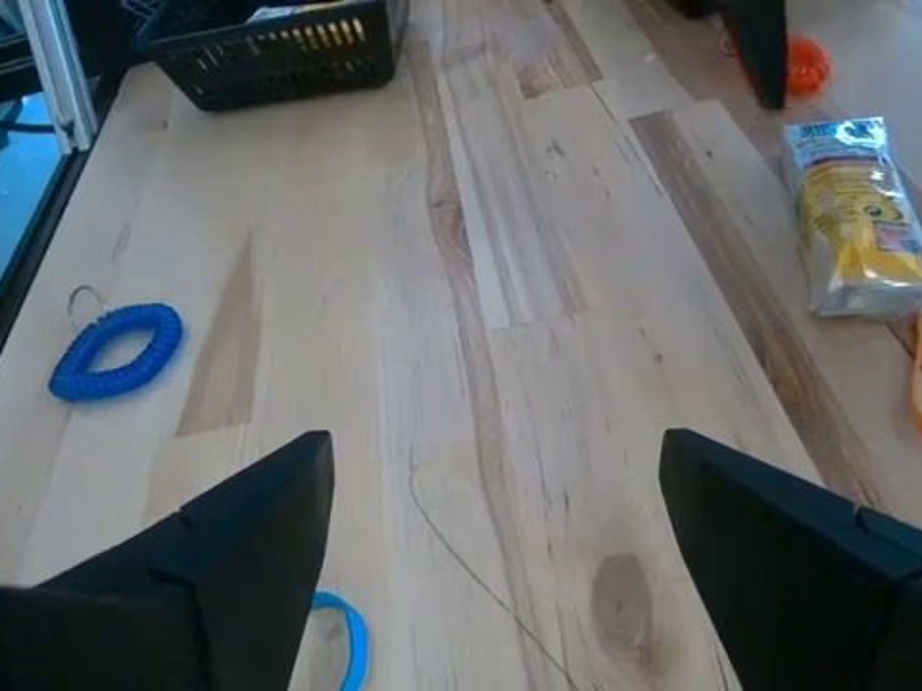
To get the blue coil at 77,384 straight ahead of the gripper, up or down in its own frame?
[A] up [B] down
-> [B]
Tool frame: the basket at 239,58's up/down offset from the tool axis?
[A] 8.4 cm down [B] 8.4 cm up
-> [B]
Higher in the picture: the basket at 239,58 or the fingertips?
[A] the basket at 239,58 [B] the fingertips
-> [A]
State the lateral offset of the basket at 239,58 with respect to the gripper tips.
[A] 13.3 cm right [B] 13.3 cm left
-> [B]
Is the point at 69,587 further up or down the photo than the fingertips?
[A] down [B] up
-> [A]
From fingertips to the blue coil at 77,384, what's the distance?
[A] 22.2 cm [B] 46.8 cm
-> [A]
